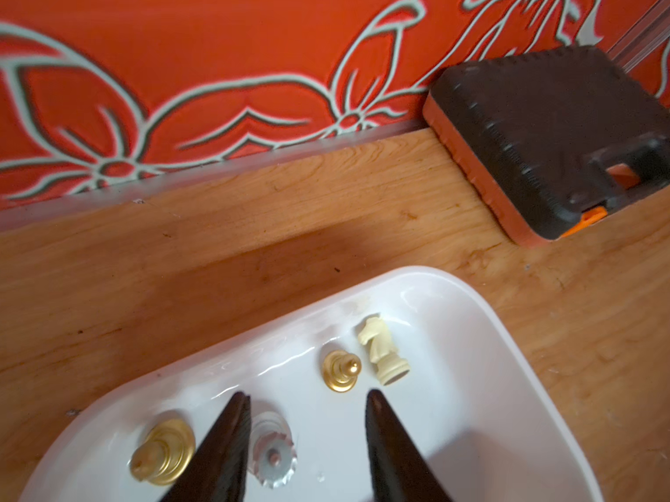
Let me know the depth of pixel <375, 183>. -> ~11.6 in
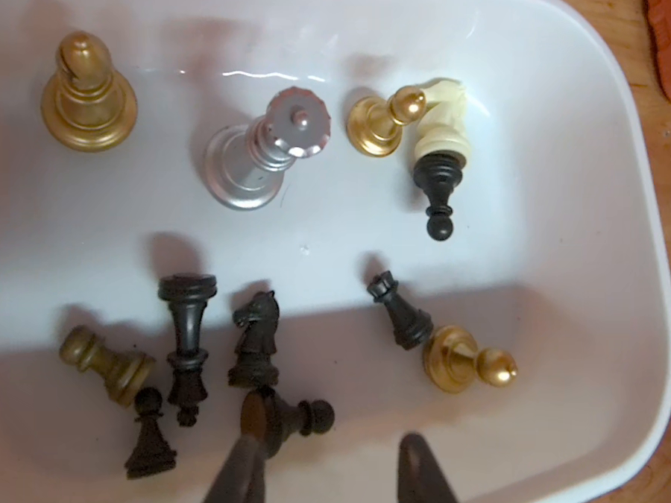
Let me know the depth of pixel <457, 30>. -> ~7.5 in
